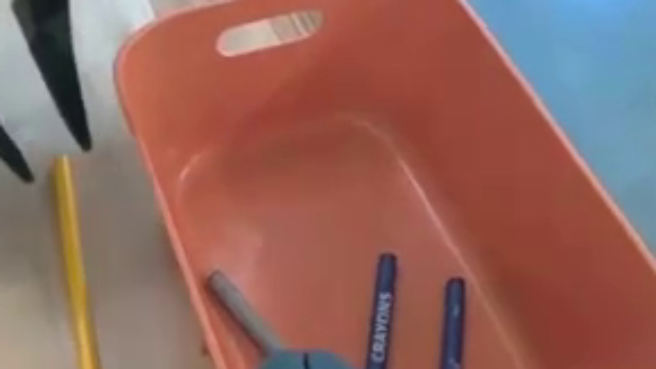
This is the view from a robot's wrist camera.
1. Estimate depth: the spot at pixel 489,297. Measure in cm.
Approximately 31.7 cm
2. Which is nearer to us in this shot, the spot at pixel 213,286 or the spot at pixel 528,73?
The spot at pixel 213,286
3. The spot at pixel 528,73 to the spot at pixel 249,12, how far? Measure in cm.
Approximately 139.8 cm
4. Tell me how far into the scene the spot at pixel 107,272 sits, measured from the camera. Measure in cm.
Approximately 30.8 cm
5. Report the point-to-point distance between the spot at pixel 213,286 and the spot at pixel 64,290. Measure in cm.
Approximately 6.4 cm
